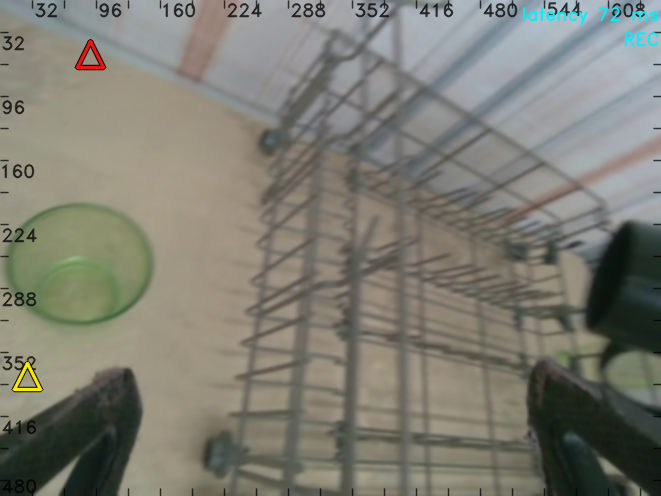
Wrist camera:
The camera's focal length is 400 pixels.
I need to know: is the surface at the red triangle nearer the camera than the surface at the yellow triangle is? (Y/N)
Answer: N
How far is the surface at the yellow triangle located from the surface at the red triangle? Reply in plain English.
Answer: The real-world distance between the surface at the yellow triangle and the surface at the red triangle is approximately 32.2 cm.
